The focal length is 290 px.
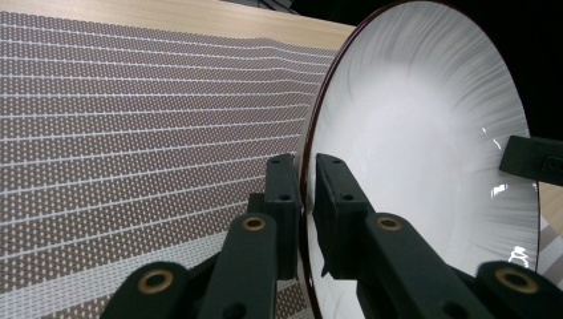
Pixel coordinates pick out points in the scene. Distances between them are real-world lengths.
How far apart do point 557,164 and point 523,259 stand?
0.197 ft

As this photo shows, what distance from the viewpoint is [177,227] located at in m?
0.130

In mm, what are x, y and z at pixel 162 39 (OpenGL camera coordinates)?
(-81, 82, -196)

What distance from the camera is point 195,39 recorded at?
21.1cm

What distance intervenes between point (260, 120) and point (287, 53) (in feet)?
0.301

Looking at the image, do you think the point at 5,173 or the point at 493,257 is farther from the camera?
the point at 493,257

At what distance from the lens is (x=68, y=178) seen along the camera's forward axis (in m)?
0.122

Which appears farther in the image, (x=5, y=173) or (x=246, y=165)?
(x=246, y=165)

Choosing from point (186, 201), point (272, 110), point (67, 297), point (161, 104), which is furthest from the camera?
point (272, 110)

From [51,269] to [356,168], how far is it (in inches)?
5.44

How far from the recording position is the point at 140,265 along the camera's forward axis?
115mm

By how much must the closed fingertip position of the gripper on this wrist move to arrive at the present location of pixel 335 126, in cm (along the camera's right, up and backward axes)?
(1.6, 2.3, -2.4)

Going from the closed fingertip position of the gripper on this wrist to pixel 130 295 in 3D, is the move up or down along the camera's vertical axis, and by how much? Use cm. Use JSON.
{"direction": "down", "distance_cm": 1.7}

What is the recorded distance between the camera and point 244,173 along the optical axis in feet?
0.532

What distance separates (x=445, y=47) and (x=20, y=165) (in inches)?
8.40

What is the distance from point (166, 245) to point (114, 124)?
0.069 metres

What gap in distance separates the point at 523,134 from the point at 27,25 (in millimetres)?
296

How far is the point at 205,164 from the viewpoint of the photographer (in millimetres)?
155

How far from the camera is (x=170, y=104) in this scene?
0.167 metres

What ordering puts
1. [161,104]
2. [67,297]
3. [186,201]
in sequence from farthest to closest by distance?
[161,104], [186,201], [67,297]

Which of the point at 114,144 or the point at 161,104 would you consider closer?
the point at 114,144

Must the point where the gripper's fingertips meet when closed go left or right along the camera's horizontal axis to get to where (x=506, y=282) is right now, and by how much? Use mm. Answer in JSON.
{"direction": "right", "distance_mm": 33}

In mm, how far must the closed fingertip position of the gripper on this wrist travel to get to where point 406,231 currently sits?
53

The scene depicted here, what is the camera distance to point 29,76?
141 mm

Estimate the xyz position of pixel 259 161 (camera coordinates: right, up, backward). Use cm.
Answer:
(-1.3, -0.1, -17.2)

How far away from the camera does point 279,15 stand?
287 millimetres

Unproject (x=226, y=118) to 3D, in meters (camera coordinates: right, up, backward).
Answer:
(-0.034, 0.025, -0.180)
